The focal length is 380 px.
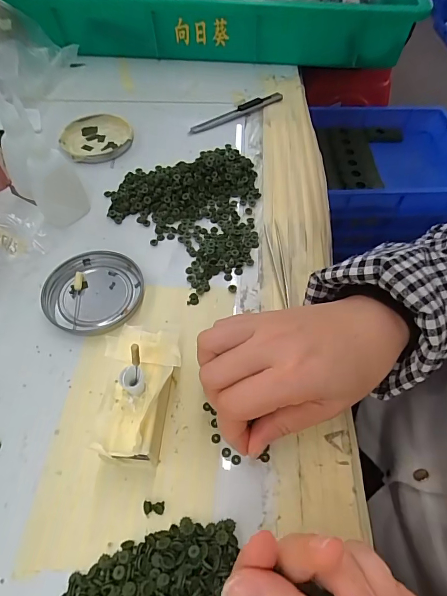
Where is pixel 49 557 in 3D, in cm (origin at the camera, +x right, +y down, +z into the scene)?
(-9.8, 14.6, 21.2)

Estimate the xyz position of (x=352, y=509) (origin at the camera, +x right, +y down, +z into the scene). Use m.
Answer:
(0.077, 0.127, 0.226)

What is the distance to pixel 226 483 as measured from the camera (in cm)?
23.5

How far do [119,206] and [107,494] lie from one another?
9.87 inches

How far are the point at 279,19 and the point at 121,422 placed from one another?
1.660 feet

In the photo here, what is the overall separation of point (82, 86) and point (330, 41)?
0.330 m

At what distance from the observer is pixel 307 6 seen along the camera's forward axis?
454mm

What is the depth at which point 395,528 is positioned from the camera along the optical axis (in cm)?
30.6

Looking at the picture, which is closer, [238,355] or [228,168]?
[238,355]

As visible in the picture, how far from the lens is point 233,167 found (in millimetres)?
385

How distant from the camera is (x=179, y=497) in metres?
0.230

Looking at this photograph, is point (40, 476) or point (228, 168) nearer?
point (40, 476)

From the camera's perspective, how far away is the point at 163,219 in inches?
14.07

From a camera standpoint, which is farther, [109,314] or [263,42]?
[263,42]

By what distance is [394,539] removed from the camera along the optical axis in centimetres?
30.4

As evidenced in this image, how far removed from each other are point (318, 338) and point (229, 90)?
16.28 inches

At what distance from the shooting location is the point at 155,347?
0.248m

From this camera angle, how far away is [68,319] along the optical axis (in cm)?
29.7

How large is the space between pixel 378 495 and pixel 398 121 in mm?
1099

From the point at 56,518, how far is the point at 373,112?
3.921 ft

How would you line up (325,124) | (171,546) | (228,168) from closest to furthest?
(171,546) → (228,168) → (325,124)

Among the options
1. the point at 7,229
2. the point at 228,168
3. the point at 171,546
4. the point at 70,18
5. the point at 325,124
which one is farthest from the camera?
the point at 325,124

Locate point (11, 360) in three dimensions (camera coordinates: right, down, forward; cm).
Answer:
(-15.9, 4.7, 28.2)
